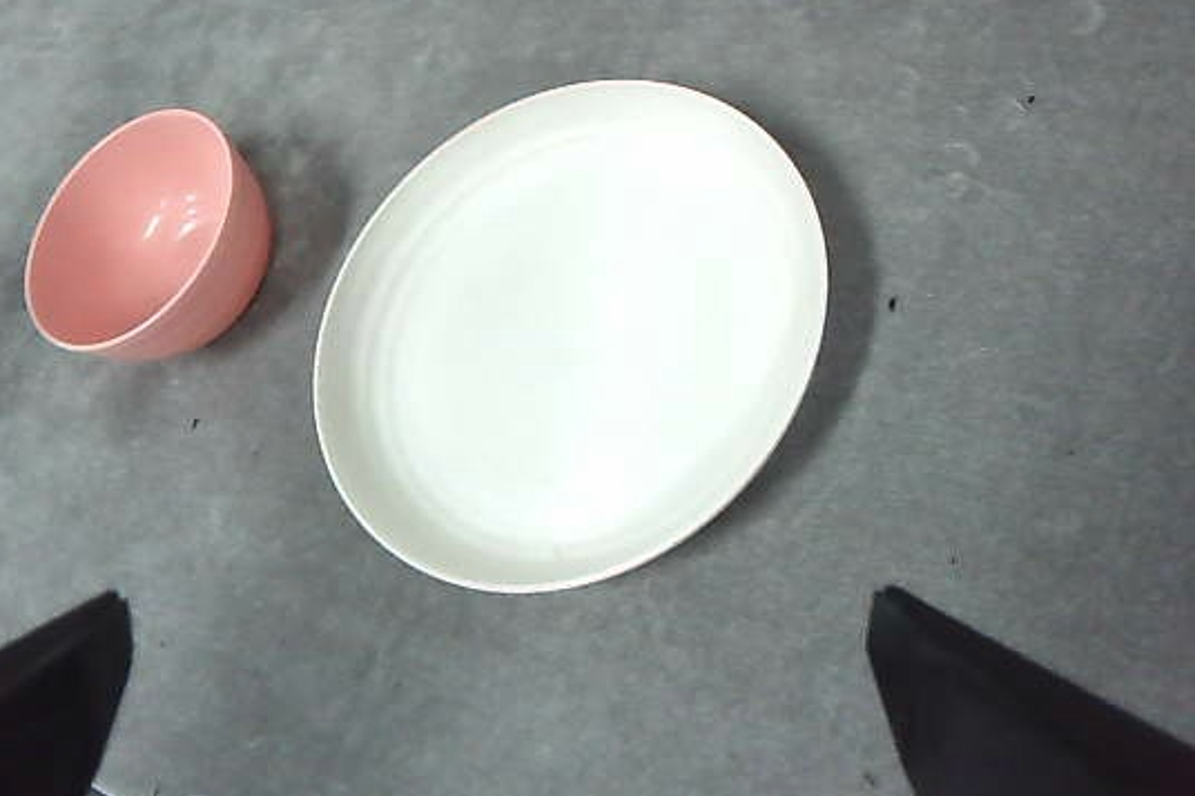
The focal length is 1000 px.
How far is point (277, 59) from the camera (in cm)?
53.2
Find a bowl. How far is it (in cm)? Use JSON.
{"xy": [148, 259], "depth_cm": 50.0}
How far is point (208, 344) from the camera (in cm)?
47.6
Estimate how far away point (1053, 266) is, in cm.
31.4
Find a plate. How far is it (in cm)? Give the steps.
Position in the image: (574, 326)
Opposite edges: (372, 535), (771, 136)
Apparent size = sqrt((771 - 372)^2 + (535 - 136)^2) = 564 px
True size ≈ 19.8 cm
Depth = focal length * true size / apparent size = 1000 * 19.8 / 564 = 35.1 cm
